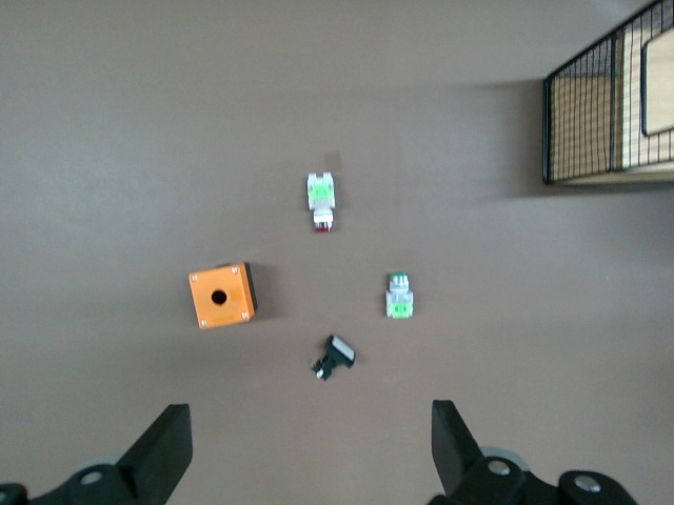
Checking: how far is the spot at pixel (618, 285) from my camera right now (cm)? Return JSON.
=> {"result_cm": 62.5}
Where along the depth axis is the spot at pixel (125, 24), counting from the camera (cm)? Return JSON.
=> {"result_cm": 58.1}
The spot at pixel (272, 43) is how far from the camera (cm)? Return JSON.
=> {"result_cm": 58.6}
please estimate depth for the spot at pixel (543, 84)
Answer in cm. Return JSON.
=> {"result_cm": 59.6}
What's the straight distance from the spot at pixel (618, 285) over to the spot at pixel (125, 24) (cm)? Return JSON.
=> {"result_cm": 83.1}
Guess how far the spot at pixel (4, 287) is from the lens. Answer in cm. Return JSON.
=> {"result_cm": 61.5}
